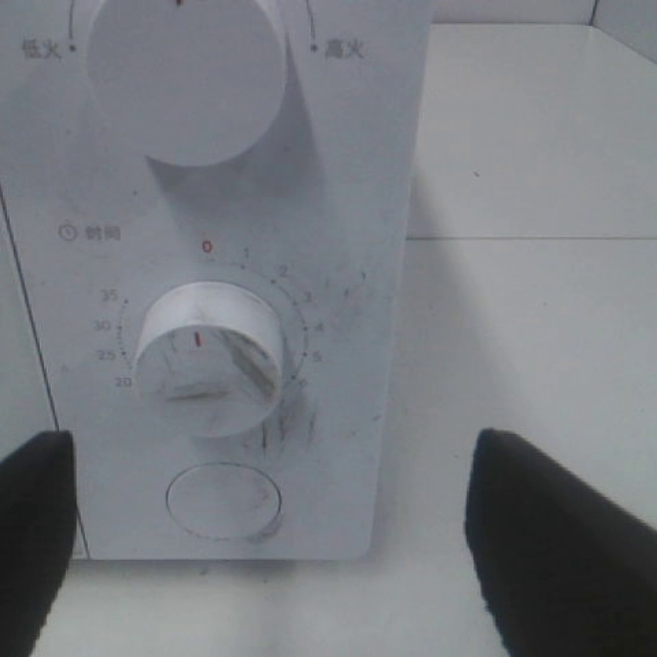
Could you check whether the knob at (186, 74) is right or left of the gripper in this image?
Left.

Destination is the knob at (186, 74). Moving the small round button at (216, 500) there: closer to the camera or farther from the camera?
Closer.

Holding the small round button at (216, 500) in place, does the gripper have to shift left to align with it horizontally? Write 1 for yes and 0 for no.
1

